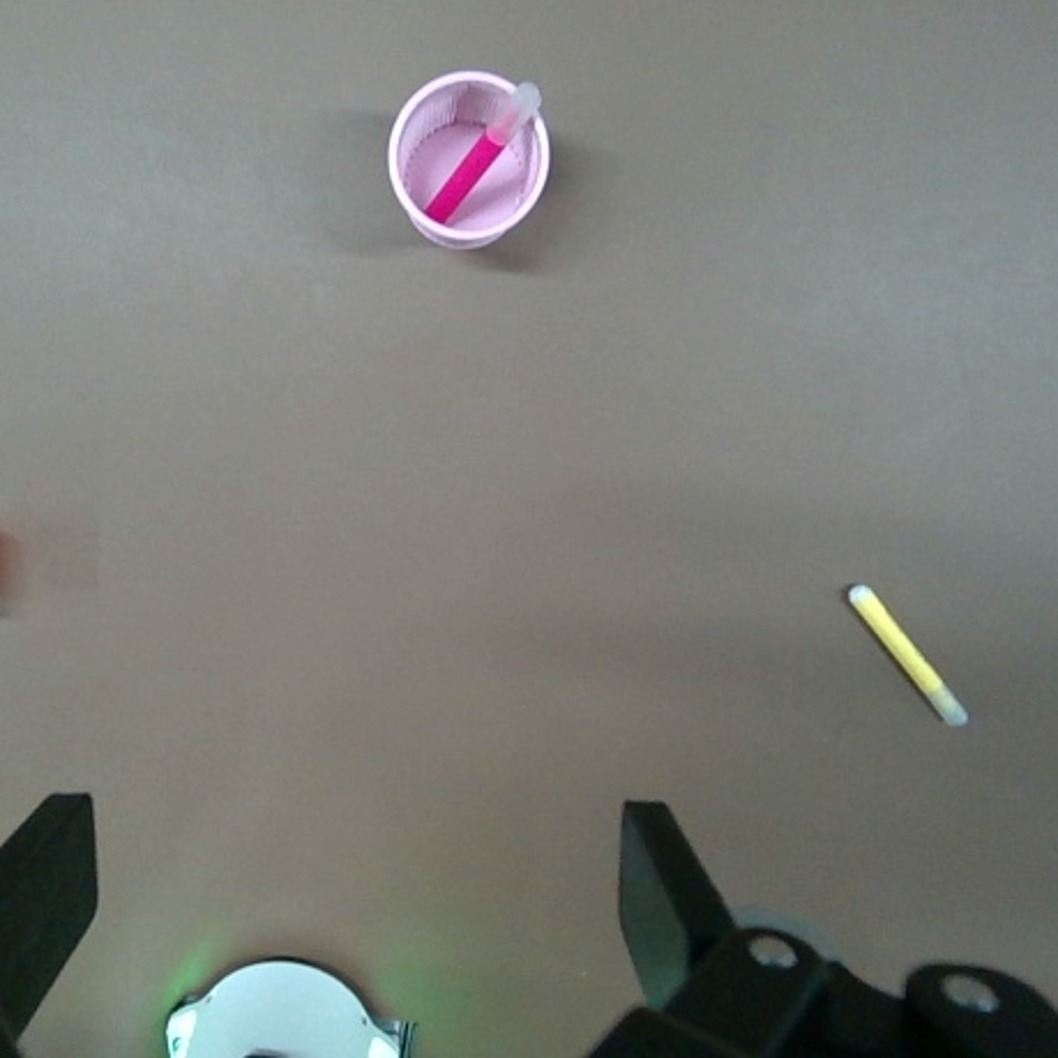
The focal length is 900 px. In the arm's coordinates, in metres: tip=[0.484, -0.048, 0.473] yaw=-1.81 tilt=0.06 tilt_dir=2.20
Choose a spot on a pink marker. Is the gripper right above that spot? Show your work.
Pink marker: at (524, 102)
Going straight down, the gripper lands at: (427, 512)
Offset right in the picture ≈ 0.061 m
Offset up in the picture ≈ 0.238 m
Picture right, in the arm's axes = (cos(yaw), sin(yaw)) = (cos(-1.81), sin(-1.81)) = (-0.237, -0.972)
Picture up, in the arm's axes = (-sin(yaw), cos(yaw)) = (0.972, -0.237)
Move = offset right × picture right + offset up × picture up = 0.061 × (-0.237, -0.972) + 0.238 × (0.972, -0.237) = (0.217, -0.116) m
New position = tip + move = (0.484, -0.048) + (0.217, -0.116) = (0.701, -0.164) m
Length of the move = √(0.217² + (-0.116)²) = 0.246 m
Lined up (within 0.02 m)? 0.246 ≥ 0.02, so no
